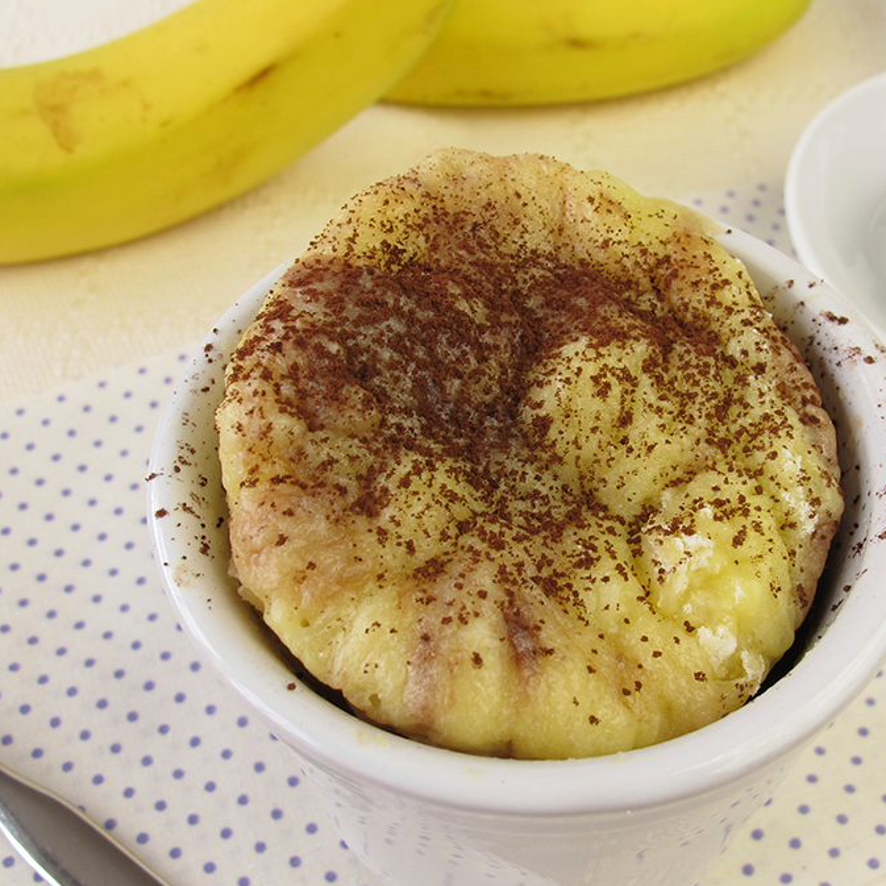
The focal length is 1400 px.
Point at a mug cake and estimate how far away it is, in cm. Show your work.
Position in the image: (524, 462)
Opposite edges: (282, 278), (780, 652)
Span in pixels = √((780 - 282)² + (652 - 278)²) = 623 px
Real span ≈ 7.8 cm
Distance = focal length · real span / span in pixels = 1400 · 7.8 / 623 = 17.5 cm
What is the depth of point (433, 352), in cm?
18.2
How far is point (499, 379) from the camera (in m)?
0.185
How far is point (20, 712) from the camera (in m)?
0.214
